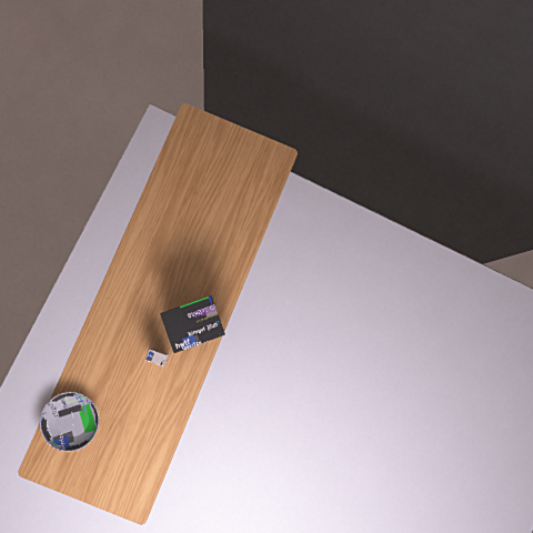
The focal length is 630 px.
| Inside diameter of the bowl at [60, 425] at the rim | 84 millimeters |
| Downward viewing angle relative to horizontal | 81 degrees |
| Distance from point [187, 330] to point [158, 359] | 61 millimeters |
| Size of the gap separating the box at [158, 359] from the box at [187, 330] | 11 millimeters |
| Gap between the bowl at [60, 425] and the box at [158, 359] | 103 millimeters |
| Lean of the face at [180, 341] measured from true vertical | 90 degrees |
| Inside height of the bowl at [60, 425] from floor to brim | 19 millimeters |
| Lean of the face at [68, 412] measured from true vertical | 90 degrees |
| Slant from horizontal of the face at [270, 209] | 1 degree |
